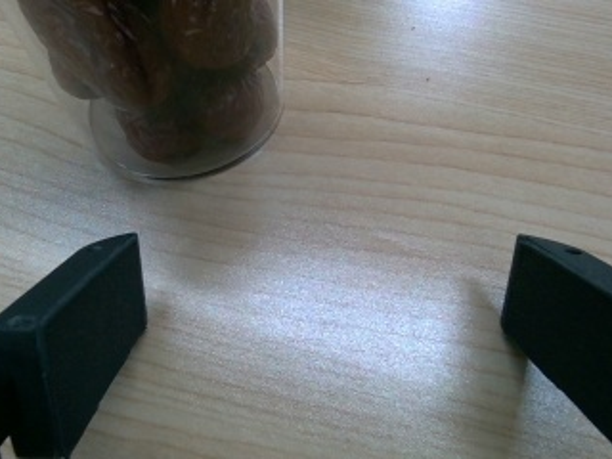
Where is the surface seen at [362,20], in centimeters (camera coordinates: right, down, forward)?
(2.1, -7.7, 15.3)

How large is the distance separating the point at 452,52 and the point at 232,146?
8.7 centimetres

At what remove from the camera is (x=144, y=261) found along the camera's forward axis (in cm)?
10.6

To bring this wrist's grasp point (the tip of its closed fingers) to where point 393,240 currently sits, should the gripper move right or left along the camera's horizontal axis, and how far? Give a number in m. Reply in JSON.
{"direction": "right", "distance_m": 0.020}

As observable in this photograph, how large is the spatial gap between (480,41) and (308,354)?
0.126 metres

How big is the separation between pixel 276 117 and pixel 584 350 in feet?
0.313

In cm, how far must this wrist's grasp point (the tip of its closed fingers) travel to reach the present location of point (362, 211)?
1.8

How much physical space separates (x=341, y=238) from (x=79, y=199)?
2.92 inches

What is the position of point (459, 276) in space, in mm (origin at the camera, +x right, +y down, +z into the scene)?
(39, 12, 108)

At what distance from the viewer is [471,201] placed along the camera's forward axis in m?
0.118

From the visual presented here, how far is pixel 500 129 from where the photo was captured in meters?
0.131

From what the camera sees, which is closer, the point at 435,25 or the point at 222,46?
the point at 222,46

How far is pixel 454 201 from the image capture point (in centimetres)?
11.8

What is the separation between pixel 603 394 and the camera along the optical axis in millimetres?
69

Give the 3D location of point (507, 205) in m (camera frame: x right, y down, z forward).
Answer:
(0.056, -0.007, 0.118)

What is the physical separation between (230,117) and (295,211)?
30 millimetres

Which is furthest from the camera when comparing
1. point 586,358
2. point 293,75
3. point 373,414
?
point 293,75

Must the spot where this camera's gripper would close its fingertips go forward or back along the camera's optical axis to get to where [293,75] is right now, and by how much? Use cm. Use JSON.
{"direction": "forward", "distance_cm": 2.6}

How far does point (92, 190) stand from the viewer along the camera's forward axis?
0.116 metres

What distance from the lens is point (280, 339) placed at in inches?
3.87

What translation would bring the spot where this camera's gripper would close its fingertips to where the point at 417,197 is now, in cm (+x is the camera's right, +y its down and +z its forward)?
(2.8, -1.7, 0.6)

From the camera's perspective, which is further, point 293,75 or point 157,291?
point 293,75

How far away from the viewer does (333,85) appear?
0.451ft

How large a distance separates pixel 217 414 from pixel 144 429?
0.63 inches

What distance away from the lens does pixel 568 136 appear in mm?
131

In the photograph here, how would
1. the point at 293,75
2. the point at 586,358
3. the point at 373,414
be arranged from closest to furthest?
1. the point at 586,358
2. the point at 373,414
3. the point at 293,75

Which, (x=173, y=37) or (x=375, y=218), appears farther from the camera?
(x=375, y=218)
